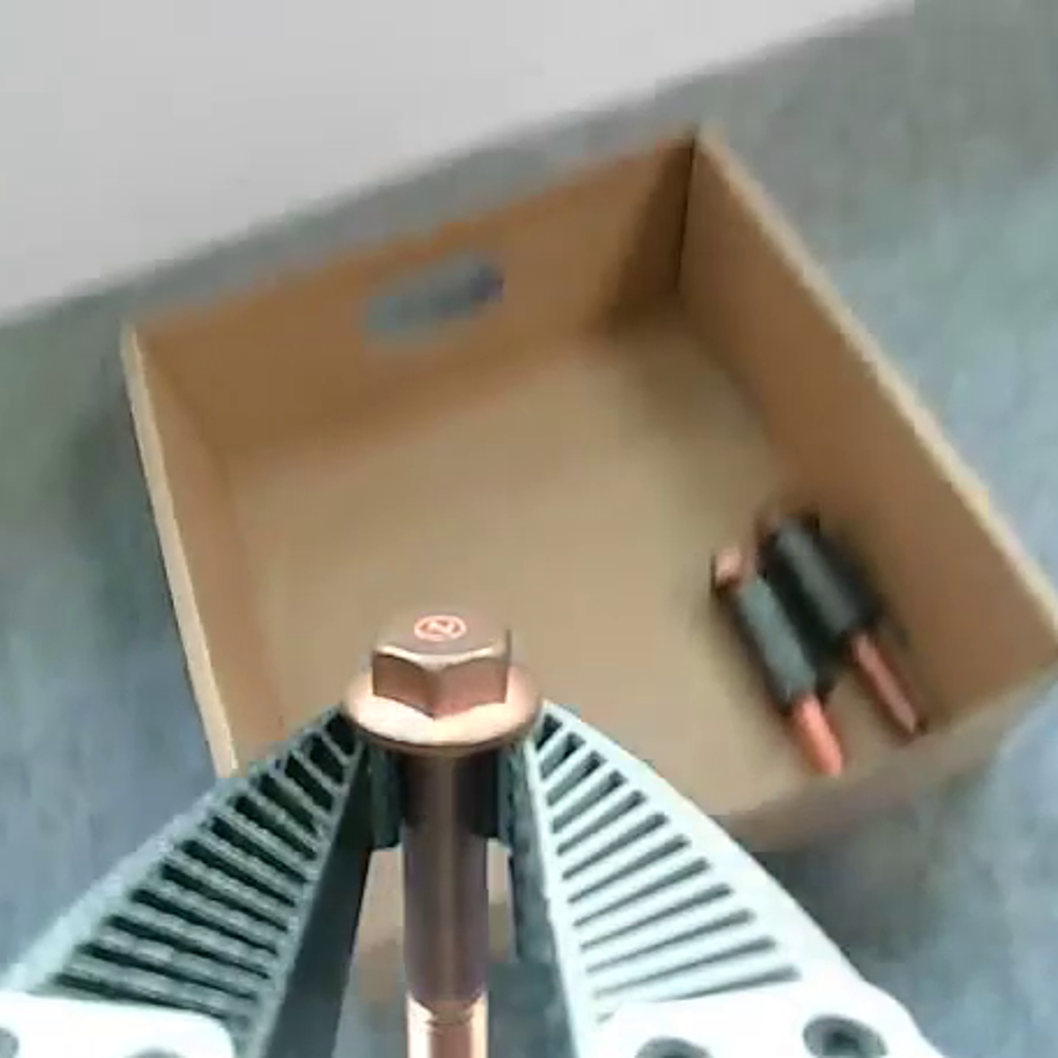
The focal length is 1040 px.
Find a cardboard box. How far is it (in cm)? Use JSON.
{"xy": [512, 415], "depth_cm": 35.5}
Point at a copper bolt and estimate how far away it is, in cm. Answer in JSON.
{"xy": [441, 695], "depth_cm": 10.8}
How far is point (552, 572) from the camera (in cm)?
32.1
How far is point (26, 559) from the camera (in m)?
0.352
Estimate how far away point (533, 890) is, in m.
0.095
